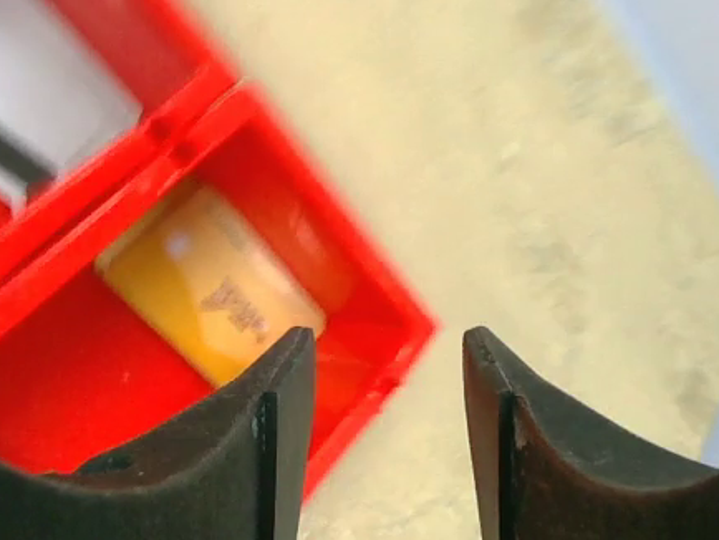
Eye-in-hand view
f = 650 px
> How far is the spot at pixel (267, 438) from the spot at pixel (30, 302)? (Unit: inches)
4.7 in
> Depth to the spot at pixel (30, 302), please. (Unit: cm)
18.3 cm
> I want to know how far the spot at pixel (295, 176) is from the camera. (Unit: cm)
22.8 cm
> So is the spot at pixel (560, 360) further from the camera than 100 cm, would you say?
no
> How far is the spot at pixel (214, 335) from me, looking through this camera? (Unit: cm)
28.2 cm
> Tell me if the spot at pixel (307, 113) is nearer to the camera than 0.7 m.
yes
